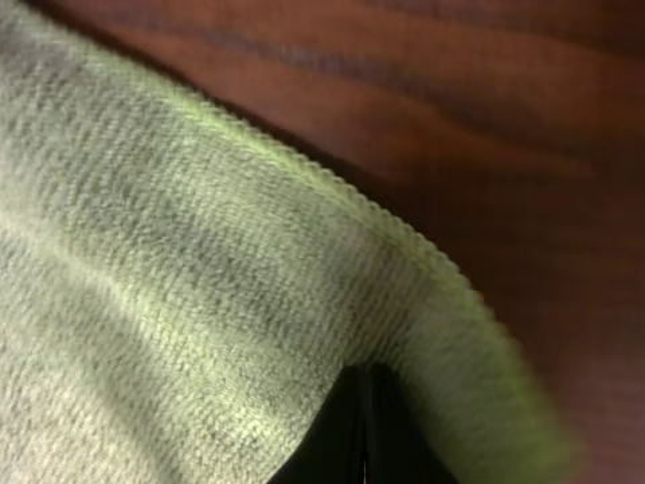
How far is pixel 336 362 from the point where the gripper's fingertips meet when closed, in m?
0.010

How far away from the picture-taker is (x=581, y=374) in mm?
90

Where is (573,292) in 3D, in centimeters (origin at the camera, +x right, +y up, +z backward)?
(5.2, -1.1, -8.7)

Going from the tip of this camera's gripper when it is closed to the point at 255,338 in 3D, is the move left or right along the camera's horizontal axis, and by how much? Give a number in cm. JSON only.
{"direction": "left", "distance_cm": 2.2}

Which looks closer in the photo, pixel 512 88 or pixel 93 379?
pixel 512 88

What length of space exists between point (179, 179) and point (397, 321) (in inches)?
2.12

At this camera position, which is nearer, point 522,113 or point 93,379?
point 522,113

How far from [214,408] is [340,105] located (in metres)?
0.071

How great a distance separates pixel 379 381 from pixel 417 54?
6.3 centimetres

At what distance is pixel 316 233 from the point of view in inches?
3.53

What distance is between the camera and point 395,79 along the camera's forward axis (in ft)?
0.279

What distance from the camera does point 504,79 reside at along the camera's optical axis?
8.2cm

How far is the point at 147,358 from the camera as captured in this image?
9.9 centimetres

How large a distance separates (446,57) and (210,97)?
48 millimetres

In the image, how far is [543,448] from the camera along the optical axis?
0.093m

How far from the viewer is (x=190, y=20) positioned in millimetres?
90

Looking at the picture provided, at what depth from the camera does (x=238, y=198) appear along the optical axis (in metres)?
0.091

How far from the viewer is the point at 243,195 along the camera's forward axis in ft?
0.297

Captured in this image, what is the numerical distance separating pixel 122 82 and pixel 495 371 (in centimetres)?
9.8

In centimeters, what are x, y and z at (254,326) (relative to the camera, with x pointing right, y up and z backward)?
(-1.4, -1.8, -9.4)

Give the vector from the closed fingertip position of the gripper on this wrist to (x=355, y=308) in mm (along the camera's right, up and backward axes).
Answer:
(-1, 21, 3)

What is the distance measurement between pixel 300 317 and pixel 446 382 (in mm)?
34

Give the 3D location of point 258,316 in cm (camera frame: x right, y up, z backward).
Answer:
(-1.3, -1.6, -9.4)
